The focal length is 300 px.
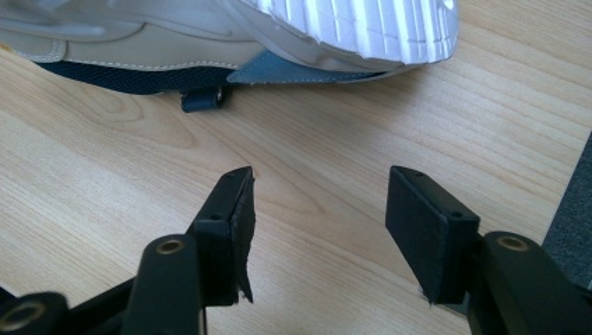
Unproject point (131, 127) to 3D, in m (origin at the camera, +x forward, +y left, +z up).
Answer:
(0.173, 0.093, 0.023)

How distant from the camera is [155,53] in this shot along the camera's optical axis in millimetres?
116

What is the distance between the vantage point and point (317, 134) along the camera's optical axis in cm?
16.4

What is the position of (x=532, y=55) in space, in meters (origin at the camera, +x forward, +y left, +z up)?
(0.162, -0.128, 0.060)

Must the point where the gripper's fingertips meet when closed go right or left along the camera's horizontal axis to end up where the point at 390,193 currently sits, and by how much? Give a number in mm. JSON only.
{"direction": "right", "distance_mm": 25}

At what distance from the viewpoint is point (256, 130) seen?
16.7cm

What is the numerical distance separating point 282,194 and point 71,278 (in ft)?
0.40

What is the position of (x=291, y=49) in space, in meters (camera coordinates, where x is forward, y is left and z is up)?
(0.105, 0.002, 0.041)

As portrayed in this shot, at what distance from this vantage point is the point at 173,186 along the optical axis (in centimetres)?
16.5

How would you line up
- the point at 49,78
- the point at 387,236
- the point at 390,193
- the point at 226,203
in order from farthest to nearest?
the point at 49,78 > the point at 387,236 > the point at 390,193 > the point at 226,203

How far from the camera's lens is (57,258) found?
16.5cm

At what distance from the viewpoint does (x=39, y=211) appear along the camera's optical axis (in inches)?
6.68

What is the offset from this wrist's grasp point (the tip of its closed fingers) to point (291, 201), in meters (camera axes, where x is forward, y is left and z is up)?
(0.047, 0.011, -0.012)

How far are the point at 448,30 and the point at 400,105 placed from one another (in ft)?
0.14

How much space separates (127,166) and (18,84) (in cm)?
9.0

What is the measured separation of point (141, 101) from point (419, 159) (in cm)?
15.8

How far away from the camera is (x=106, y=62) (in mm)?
117

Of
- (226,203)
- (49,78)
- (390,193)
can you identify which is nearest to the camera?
(226,203)

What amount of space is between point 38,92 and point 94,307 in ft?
0.59

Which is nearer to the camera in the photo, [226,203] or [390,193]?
[226,203]

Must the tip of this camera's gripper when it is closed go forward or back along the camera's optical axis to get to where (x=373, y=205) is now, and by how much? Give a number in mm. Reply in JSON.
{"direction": "forward", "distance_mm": 44}

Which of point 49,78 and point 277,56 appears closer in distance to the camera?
point 277,56

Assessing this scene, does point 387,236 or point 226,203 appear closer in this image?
point 226,203

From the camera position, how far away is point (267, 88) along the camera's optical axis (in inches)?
6.68

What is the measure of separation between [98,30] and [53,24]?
1.1 cm

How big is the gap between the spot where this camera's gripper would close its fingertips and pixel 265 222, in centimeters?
5.7

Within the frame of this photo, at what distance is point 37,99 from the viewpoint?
0.591ft
